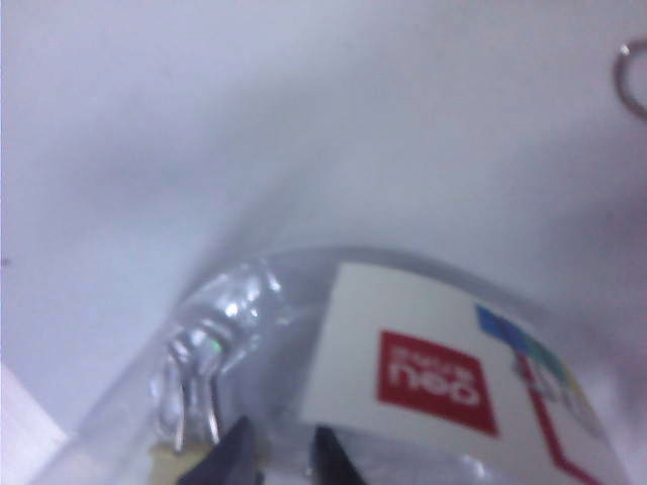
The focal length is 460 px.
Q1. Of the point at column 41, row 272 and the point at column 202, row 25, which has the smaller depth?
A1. The point at column 202, row 25

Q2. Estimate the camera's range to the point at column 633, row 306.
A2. 8.4 centimetres

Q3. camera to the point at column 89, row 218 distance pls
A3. 9.4 centimetres

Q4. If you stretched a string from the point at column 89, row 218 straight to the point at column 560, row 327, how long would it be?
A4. 9.5 centimetres

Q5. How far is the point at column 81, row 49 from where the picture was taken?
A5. 8.0 centimetres

